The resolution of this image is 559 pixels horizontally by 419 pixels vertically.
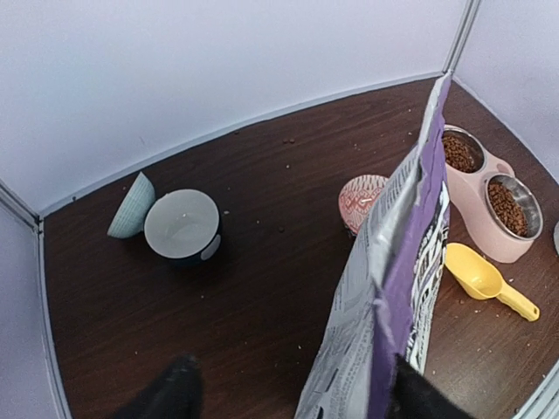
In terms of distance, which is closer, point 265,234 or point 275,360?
point 275,360

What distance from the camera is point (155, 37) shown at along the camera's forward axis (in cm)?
36.9

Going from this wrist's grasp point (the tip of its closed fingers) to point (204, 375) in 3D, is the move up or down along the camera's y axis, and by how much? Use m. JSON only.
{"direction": "down", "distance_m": 0.154}

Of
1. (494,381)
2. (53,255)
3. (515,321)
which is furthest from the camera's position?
(53,255)

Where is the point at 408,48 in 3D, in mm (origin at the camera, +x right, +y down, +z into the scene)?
(310, -437, 626)

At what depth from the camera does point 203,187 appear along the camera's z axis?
1.623 ft

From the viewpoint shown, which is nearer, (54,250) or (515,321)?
(515,321)

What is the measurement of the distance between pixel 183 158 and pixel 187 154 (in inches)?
0.41

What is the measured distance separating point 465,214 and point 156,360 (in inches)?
21.61

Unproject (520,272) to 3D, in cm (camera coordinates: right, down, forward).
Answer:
(41.8, 9.8, 40.9)

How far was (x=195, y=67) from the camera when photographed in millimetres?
446

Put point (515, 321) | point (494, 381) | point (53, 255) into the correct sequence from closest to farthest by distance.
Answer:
point (494, 381) → point (515, 321) → point (53, 255)

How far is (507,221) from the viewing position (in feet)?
1.319

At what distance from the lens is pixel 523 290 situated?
392 mm

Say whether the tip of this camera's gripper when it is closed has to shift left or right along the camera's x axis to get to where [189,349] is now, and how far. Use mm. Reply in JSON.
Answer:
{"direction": "left", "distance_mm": 134}

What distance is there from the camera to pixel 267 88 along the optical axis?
55.4 cm

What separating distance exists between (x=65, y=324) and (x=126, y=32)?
0.466 meters

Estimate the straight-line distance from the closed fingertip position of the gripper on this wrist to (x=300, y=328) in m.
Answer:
0.298

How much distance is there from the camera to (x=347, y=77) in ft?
2.045

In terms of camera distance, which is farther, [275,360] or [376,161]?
[376,161]

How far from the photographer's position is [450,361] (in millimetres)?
343

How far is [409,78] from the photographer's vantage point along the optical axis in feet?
2.285

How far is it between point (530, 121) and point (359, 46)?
51.8cm

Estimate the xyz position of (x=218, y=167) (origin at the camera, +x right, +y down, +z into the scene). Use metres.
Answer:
(-0.125, -0.093, 0.519)

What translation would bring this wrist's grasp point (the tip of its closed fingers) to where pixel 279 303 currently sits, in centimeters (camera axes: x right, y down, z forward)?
(-1.3, 6.4, 30.1)

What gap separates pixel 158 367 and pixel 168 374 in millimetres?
334
